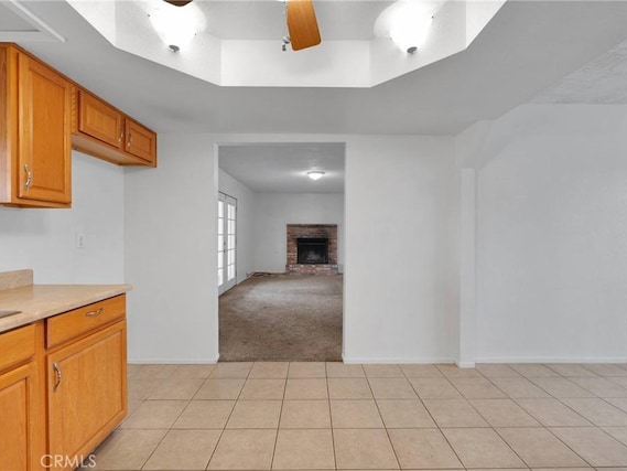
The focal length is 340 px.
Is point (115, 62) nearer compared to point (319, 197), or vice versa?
point (115, 62)

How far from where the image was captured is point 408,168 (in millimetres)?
3153

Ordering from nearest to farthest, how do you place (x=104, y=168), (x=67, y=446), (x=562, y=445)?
(x=67, y=446) < (x=562, y=445) < (x=104, y=168)

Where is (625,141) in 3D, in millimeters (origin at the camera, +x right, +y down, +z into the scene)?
(2918, -875, 3113)

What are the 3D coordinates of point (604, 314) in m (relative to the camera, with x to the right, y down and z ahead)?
(2.76, 0.75, 3.16)

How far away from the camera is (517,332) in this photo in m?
3.17

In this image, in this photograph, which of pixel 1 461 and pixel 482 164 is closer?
pixel 1 461

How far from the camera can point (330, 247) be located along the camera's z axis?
30.8 feet

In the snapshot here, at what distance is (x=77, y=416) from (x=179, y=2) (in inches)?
74.9

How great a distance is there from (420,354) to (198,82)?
9.53 ft

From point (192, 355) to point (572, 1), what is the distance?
11.4ft

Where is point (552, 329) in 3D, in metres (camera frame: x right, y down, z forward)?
(2.27, 0.89, 3.16)

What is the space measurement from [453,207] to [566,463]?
78.8 inches

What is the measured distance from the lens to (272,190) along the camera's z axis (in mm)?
8666

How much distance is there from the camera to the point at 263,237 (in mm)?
9223

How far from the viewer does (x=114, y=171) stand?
299cm

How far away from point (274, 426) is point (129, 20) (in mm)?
2420

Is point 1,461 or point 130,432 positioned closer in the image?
point 1,461

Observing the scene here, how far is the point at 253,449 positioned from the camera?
193 centimetres

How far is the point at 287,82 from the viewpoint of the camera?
2080 millimetres

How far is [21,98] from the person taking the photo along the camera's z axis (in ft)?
5.50

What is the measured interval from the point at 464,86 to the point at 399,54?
492 millimetres

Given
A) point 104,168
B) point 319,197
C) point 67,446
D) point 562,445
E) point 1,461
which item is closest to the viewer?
point 1,461
